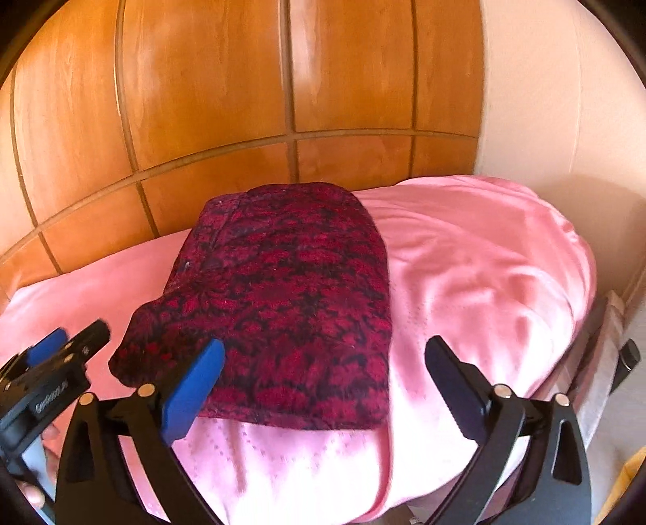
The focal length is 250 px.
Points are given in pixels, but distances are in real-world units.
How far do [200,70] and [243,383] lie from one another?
637 mm

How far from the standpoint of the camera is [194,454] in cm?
16.1

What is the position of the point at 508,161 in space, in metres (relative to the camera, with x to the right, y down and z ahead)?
(0.757, -0.448, 0.763)

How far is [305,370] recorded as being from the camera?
0.144 metres

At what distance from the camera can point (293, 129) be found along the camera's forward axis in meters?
0.575

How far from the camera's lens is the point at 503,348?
239 mm

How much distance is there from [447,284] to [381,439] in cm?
23.0

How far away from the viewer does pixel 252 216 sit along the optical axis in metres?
0.239

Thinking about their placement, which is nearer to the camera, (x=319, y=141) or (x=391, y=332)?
(x=391, y=332)

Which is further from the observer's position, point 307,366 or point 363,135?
point 363,135

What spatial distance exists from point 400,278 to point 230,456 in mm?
299

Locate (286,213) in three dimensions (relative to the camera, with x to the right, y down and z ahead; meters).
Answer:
(-0.039, -0.056, 0.242)

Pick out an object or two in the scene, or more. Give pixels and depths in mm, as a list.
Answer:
- pink sheet [485, 263]: 356 mm

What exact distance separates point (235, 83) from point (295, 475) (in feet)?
2.322

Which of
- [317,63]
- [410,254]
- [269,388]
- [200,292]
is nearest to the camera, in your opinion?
[269,388]

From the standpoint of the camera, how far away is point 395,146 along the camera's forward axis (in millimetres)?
717

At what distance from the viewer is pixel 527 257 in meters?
0.357

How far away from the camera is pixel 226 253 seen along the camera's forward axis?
0.667ft
